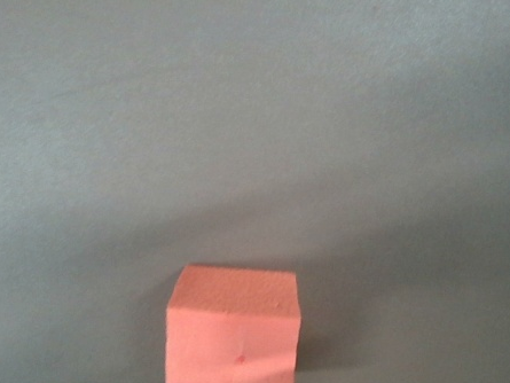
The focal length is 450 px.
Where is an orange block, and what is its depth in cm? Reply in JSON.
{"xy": [233, 352], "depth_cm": 19.0}
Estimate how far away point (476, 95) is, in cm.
21.4
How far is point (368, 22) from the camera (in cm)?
20.5
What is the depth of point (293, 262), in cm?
23.8
